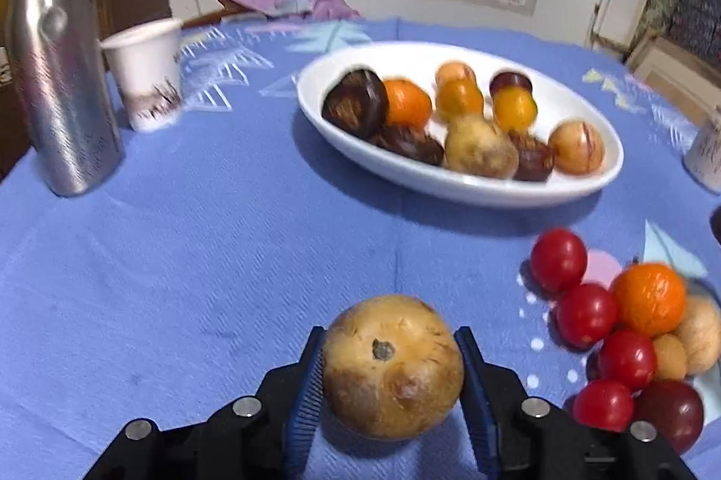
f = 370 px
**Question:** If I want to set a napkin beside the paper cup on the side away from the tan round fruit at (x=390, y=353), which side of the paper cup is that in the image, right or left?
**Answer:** left

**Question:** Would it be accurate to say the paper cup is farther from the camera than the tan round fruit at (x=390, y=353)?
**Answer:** yes

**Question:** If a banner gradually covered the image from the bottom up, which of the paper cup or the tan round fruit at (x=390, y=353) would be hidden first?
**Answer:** the tan round fruit

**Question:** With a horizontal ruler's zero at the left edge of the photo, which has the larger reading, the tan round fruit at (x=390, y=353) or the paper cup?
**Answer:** the tan round fruit

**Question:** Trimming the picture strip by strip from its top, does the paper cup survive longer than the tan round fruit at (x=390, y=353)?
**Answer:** no

